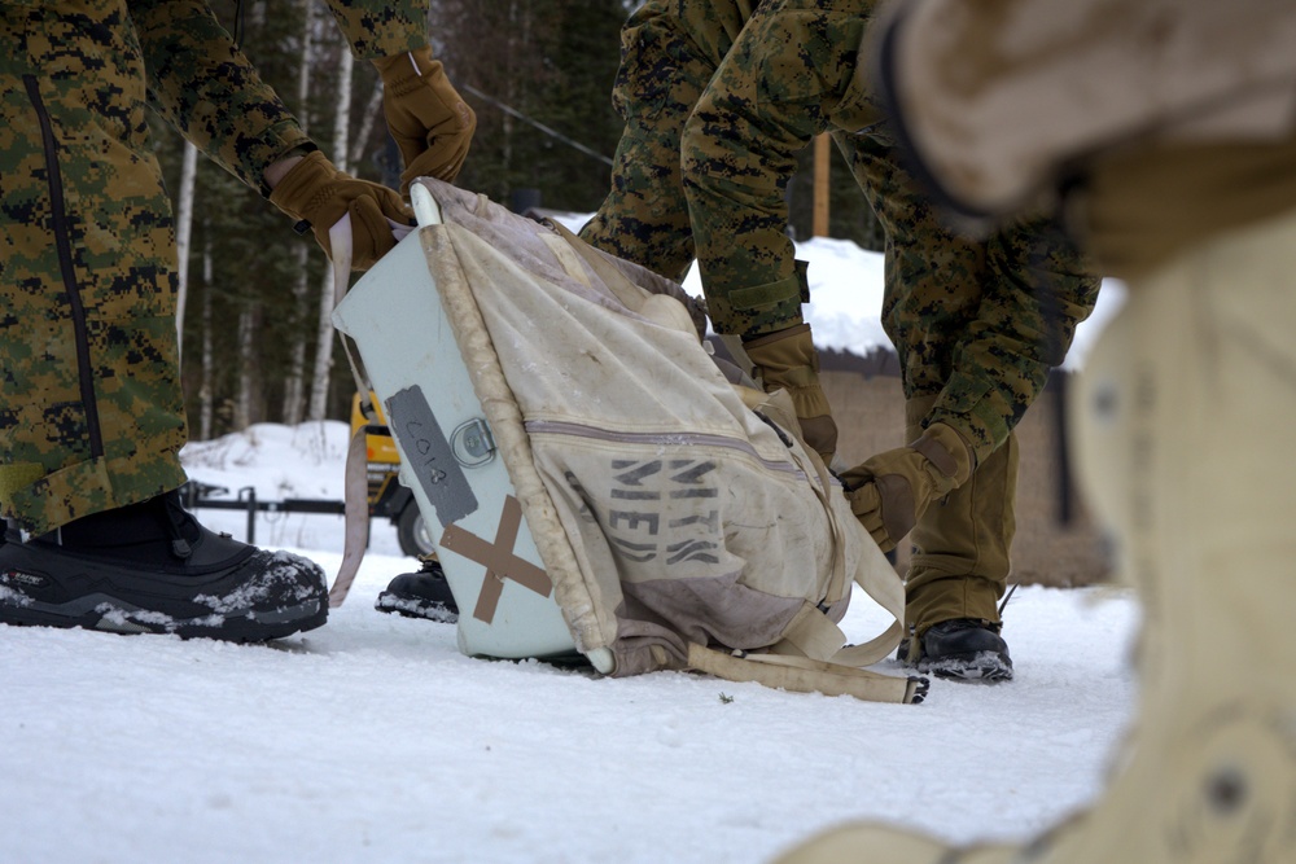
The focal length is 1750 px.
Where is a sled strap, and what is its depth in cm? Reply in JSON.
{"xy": [359, 439], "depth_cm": 270.8}
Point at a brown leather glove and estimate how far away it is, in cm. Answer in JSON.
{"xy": [425, 115], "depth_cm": 283.9}
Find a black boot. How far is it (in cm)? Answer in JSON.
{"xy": [962, 650], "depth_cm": 285.9}
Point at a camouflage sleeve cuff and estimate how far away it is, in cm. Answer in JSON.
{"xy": [758, 305], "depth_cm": 282.3}
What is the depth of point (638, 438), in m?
2.434
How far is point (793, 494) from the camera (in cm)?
251.8
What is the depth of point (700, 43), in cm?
328.2
